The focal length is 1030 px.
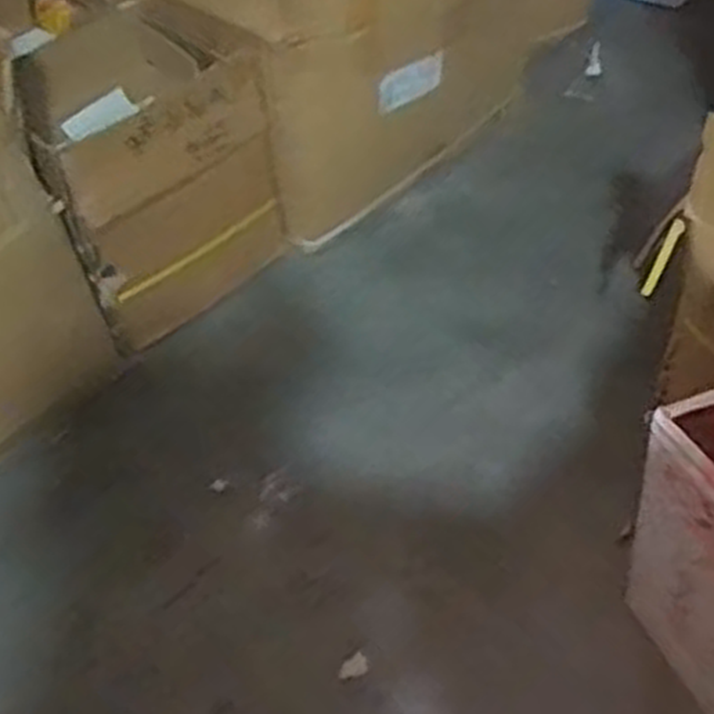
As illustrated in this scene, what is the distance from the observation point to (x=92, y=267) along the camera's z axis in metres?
1.517

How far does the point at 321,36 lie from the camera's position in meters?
1.489

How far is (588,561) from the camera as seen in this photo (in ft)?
4.146

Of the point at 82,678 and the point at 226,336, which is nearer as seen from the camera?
the point at 82,678

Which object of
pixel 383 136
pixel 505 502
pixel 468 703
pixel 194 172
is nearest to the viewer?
pixel 468 703

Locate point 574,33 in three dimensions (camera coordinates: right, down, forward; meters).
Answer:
(0.449, -0.665, 2.079)

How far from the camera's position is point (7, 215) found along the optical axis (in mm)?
1318

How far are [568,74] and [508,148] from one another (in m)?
0.260

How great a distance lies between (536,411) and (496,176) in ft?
1.874

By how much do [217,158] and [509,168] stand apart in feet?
2.002

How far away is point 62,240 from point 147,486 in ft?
1.221

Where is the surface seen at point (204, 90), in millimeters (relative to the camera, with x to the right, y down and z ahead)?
(-221, -385, 1462)

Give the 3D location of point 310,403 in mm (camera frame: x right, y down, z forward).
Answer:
(-70, 69, 1557)

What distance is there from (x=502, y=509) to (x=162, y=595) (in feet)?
1.547

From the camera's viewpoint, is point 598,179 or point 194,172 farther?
point 598,179

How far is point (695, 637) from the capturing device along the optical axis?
1.163 metres

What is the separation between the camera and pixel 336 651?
4.327 ft

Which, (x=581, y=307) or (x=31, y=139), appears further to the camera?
(x=581, y=307)

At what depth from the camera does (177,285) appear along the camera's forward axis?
164.5 cm

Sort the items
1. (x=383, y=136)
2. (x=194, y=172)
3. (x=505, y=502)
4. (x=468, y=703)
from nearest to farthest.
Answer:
(x=468, y=703)
(x=505, y=502)
(x=194, y=172)
(x=383, y=136)

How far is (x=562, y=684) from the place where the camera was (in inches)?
47.94

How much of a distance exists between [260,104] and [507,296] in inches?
19.72

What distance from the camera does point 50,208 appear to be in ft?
4.546
